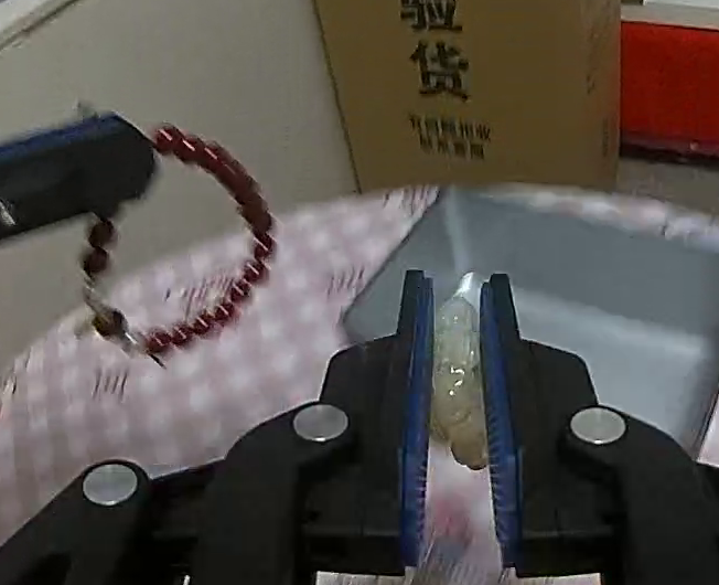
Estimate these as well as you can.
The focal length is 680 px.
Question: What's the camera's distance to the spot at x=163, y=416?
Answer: About 0.342 meters

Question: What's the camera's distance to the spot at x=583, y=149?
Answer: About 1.045 meters

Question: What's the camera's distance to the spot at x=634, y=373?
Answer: About 0.292 meters

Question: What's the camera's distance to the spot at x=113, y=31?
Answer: About 0.784 meters

